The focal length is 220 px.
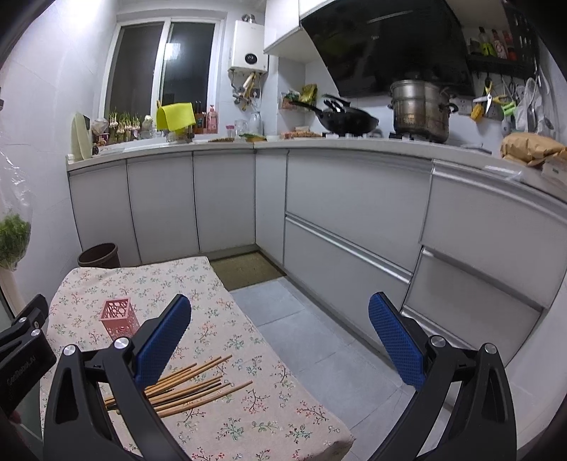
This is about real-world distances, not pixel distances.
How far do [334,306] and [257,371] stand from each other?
23.61 inches

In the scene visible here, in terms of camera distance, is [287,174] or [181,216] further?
[181,216]

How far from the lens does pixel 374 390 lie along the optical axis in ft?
1.909

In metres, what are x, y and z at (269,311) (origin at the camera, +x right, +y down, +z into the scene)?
(-0.052, 0.366, 1.012)

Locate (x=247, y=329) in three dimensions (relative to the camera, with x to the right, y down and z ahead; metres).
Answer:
(-0.079, 0.229, 0.495)

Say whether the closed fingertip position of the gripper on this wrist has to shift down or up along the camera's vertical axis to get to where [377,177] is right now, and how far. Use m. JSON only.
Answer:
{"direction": "up", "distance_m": 0.218}

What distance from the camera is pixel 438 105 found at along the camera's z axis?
0.545 metres

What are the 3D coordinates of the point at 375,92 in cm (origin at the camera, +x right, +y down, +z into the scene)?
(55.4, -83.2, 97.9)

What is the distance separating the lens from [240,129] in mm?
1550

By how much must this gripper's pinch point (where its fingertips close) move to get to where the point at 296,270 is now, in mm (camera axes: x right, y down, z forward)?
(83, 142, 1010)

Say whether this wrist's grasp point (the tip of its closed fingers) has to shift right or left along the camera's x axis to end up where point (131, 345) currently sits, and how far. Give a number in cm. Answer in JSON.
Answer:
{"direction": "left", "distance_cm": 5.7}

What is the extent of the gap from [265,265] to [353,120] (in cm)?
100.9

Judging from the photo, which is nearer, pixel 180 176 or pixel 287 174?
pixel 287 174

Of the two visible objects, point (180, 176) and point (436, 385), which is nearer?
point (436, 385)

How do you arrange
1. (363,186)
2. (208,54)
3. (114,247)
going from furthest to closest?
(208,54), (114,247), (363,186)

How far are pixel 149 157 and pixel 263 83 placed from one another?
1216 millimetres

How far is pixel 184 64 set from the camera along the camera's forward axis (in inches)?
53.55

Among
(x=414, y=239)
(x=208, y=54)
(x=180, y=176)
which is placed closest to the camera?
(x=414, y=239)

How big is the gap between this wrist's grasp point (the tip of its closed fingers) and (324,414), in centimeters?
32.7

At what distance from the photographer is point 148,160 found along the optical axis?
1005 mm

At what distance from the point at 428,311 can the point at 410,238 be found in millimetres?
225

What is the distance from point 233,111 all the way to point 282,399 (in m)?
1.929

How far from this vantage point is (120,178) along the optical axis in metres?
0.948

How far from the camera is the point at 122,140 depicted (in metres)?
1.269

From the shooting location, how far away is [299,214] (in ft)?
3.348

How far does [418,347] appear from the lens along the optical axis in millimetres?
65

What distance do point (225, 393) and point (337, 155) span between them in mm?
785
